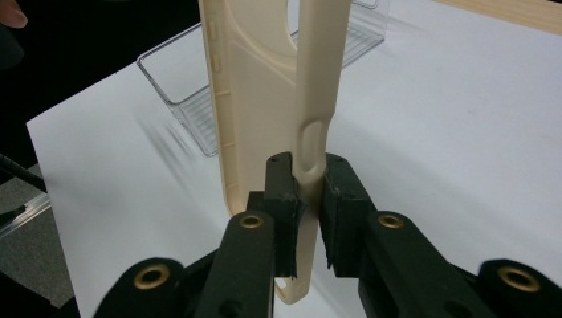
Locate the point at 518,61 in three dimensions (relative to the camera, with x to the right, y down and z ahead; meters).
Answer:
(0.234, -0.095, 0.280)

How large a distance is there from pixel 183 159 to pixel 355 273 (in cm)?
24.3

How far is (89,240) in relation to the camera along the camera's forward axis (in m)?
0.25

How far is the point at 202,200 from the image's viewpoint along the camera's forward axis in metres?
0.26

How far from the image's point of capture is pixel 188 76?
36.1 centimetres

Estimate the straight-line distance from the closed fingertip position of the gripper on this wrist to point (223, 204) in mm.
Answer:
152

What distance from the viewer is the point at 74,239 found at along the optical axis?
258mm

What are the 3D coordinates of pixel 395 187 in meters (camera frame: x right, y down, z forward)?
(0.092, 0.023, 0.229)

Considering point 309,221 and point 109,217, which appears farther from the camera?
point 109,217

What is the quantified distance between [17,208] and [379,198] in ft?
4.43

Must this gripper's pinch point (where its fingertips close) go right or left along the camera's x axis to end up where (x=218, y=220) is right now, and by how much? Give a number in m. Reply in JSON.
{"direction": "left", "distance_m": 0.061}

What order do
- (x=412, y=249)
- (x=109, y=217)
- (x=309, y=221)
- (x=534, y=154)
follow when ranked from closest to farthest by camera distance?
1. (x=412, y=249)
2. (x=309, y=221)
3. (x=534, y=154)
4. (x=109, y=217)

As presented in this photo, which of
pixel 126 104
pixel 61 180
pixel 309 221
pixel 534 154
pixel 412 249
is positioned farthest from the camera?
pixel 126 104

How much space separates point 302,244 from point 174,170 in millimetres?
218

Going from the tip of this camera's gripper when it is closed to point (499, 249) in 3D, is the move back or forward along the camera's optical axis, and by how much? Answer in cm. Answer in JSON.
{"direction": "forward", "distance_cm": 7.7}

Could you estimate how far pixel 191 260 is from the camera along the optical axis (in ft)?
0.74

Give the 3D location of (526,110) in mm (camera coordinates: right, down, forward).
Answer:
(212, -41, 246)

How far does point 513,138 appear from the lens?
0.766 feet

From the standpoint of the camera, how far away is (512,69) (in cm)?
27.6

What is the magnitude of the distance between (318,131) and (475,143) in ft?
0.73

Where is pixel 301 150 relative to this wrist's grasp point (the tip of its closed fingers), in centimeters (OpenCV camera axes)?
(-0.3, -0.9, -3.5)

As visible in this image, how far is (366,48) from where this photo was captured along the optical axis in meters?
0.34

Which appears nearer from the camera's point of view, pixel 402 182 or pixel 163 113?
pixel 402 182

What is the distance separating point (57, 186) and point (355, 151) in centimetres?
30.8

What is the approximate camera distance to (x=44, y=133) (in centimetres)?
36.2

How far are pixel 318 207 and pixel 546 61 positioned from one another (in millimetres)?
321

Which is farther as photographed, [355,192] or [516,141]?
[516,141]
